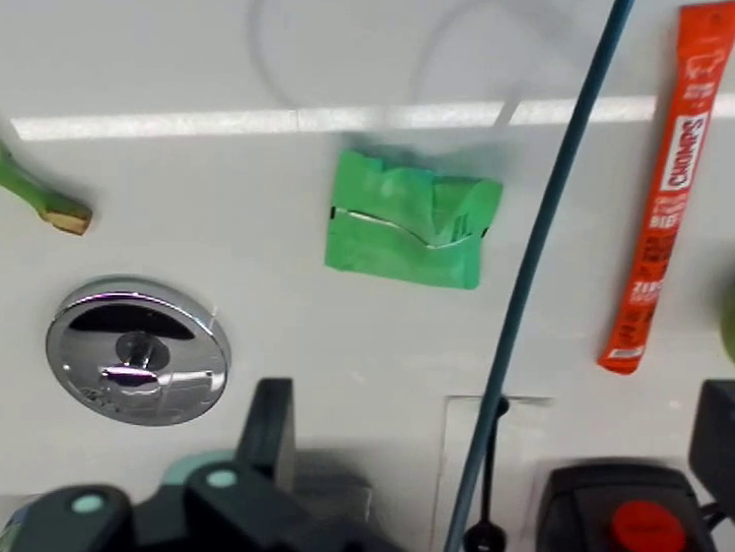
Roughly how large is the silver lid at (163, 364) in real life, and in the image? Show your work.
Real span ≈ 12.6 cm
Edges: (58, 312), (221, 393)
Apparent span = √((221 − 58)² + (393 − 312)²) = 182 px
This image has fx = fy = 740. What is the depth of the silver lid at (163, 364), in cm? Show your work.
Depth = focal length × real span ÷ apparent span = 740 × 12.6 ÷ 182 = 51.2 cm
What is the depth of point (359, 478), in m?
0.626
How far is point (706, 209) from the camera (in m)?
0.457
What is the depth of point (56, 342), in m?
0.520
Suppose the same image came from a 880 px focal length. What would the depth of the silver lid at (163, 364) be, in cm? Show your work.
Depth = focal length × real span ÷ apparent span = 880 × 12.6 ÷ 182 = 60.9 cm
